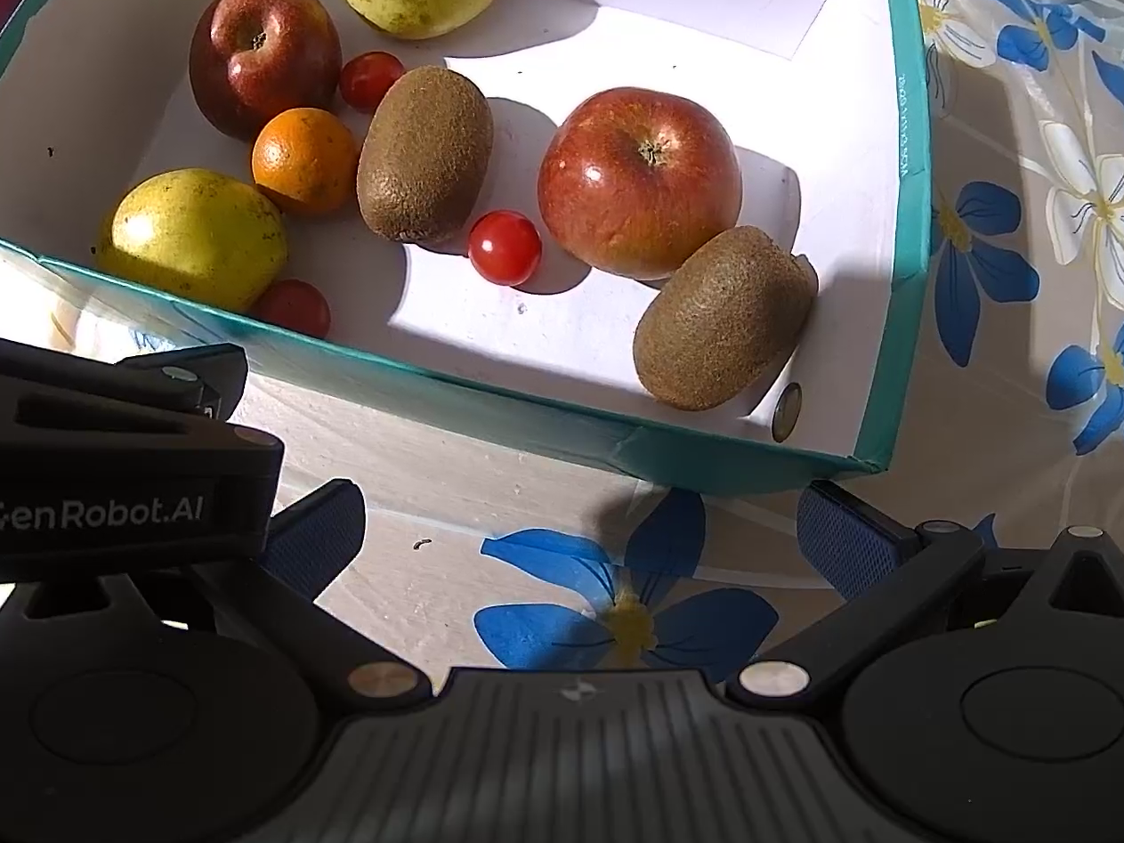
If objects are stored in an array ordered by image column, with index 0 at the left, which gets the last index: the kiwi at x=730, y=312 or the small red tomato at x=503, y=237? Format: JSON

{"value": "the kiwi"}

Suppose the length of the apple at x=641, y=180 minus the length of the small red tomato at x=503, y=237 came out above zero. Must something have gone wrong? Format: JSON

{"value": "no"}

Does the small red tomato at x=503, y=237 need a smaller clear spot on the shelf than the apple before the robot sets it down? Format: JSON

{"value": "yes"}

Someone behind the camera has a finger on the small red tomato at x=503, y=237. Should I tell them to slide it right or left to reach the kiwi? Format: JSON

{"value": "right"}

